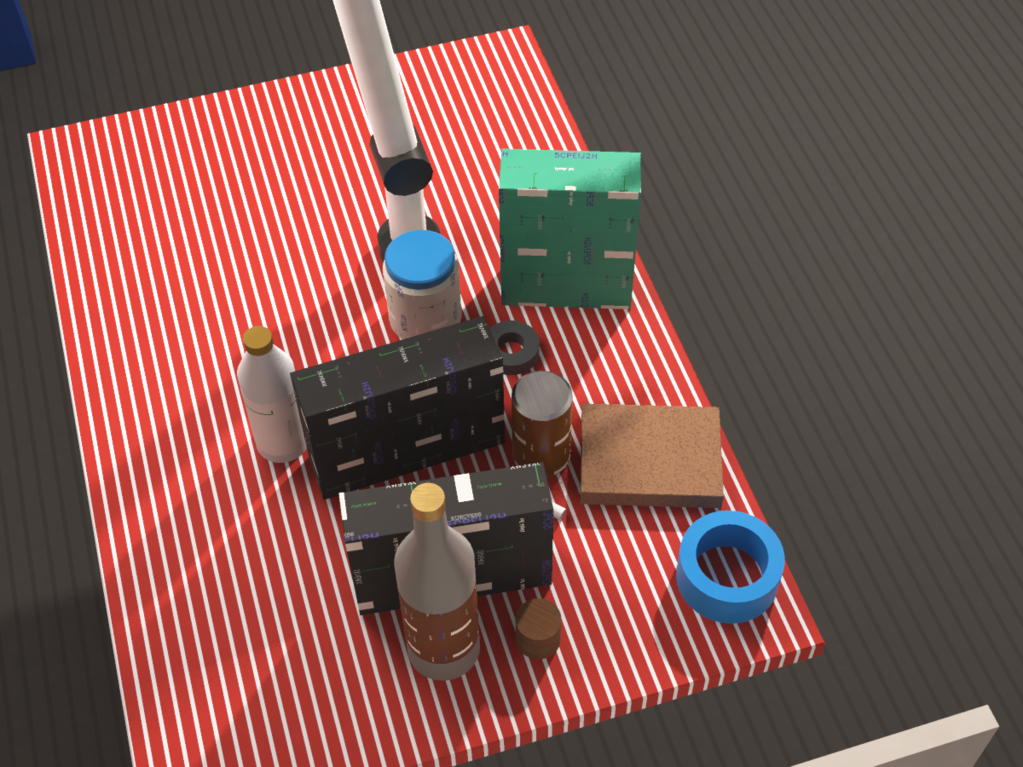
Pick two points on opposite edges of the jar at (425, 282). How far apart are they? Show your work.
True span ≈ 8.5 cm
Opposite edges: (385, 287), (458, 278)
Span in the image = √((458 - 385)² + (287 - 278)²) = 74 px
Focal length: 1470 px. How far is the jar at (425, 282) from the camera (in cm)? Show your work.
Depth = focal length × true span / span in the image = 1470 × 8.5 / 74 = 168.9 cm
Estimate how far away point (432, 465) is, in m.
1.668
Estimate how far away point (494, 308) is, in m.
1.803
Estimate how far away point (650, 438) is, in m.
1.658
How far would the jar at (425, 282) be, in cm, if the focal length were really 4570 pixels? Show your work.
Depth = focal length × true span / span in the image = 4570 × 8.5 / 74 = 524.9 cm
